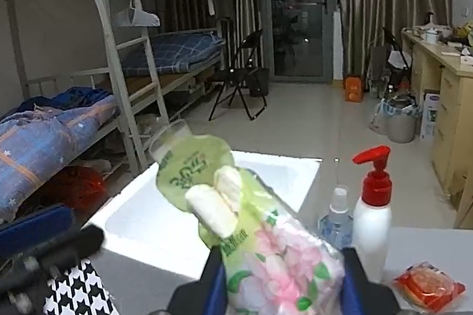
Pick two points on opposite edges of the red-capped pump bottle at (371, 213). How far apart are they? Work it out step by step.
True span: about 3.5 cm
Edges: (353, 213), (391, 214)
Span in pixels = sqrt((391 - 353)^2 + (214 - 213)^2) = 38 px
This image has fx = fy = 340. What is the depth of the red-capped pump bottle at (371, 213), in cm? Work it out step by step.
Depth = focal length * true span / span in pixels = 340 * 3.5 / 38 = 31.3 cm
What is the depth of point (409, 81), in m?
2.84
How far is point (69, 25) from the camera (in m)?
2.34
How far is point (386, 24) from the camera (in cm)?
328.8
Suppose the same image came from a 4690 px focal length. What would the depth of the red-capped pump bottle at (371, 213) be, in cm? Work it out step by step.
Depth = focal length * true span / span in pixels = 4690 * 3.5 / 38 = 432.0 cm
